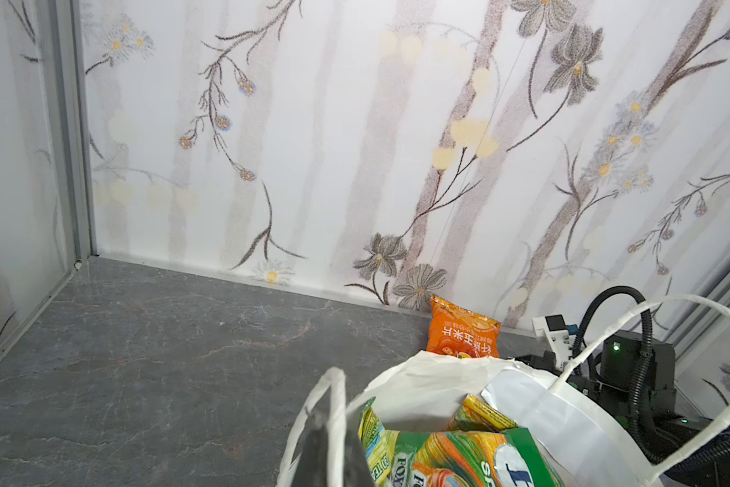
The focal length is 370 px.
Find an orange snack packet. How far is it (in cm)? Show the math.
Position in the image: (462, 335)
Edges: (430, 325), (499, 332)
Size in pixels = √((499 - 430)² + (332 - 325)²) = 69 px
Actual size ≈ 12.3 cm
Distance = focal length × actual size / size in pixels = 370 × 12.3 / 69 = 66.0 cm
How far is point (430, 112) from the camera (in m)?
0.570
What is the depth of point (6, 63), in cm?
41.1
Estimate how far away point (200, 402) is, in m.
0.449
